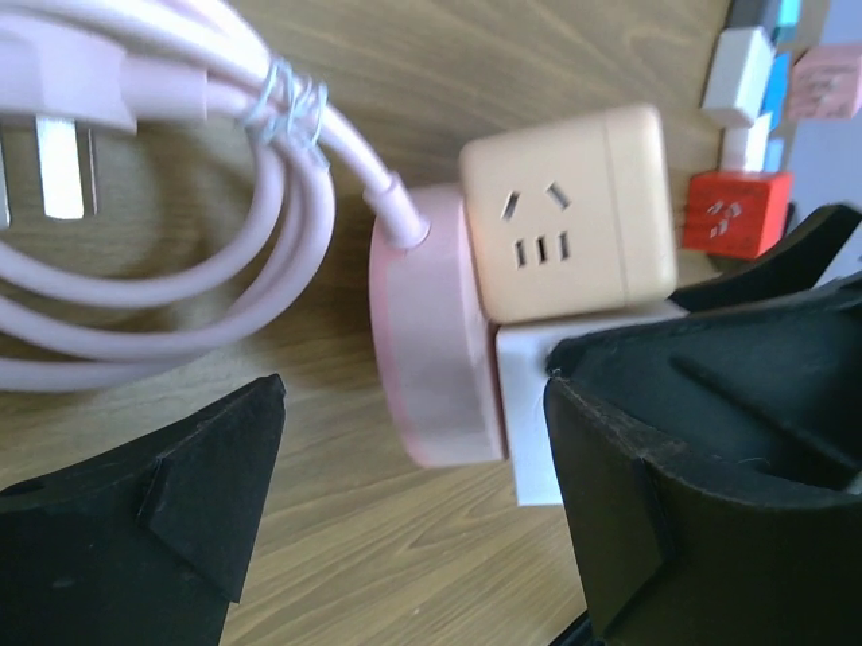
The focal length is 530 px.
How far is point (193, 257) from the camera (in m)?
0.160
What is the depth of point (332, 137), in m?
0.130
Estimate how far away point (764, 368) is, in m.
0.140
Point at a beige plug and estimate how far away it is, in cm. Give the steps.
Location: (570, 216)
Edges: (470, 232), (668, 200)
Apparent span = √((668 - 470)² + (232 - 200)²) = 201 px
True span ≈ 5.5 cm
Depth = focal length × true span / apparent span = 530 × 5.5 / 201 = 14.5 cm
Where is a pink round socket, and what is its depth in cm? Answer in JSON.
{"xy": [433, 329], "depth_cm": 15.3}
